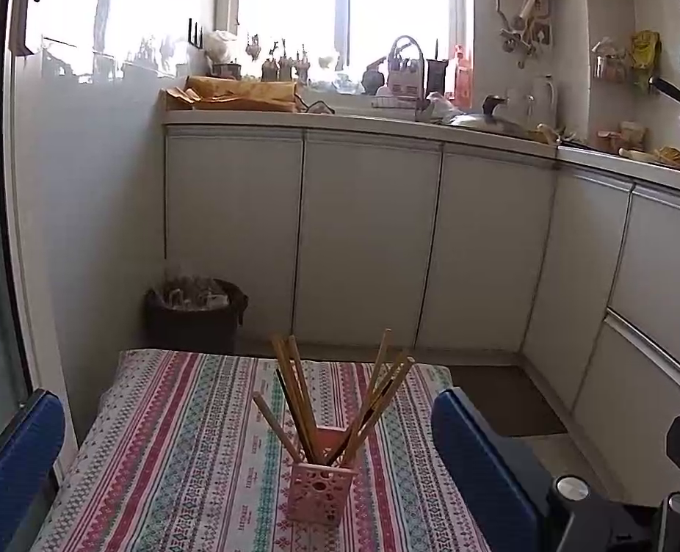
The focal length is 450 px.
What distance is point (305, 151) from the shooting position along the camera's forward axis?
122.9cm

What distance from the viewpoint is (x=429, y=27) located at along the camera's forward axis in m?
1.745

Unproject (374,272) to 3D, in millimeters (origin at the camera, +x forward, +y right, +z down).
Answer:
(1360, 105, -10)

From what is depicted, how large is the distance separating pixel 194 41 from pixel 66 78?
0.937m

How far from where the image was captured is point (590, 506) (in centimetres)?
6.6

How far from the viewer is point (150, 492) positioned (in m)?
0.480

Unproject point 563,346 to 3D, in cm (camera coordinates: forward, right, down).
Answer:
(123.5, 68.1, 20.8)

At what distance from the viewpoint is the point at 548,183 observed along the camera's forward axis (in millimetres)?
1311

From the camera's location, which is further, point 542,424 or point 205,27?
point 205,27

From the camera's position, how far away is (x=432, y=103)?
1596 mm

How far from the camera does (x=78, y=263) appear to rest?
28.66 inches

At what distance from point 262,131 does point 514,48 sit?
122.3 cm

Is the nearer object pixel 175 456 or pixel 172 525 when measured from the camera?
pixel 172 525

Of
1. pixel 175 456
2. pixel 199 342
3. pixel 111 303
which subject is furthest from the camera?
pixel 199 342

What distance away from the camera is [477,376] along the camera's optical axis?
146.4cm

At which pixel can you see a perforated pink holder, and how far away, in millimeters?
(322, 491), 471 millimeters

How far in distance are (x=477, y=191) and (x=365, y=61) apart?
861 millimetres

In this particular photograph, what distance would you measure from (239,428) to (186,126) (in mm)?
889
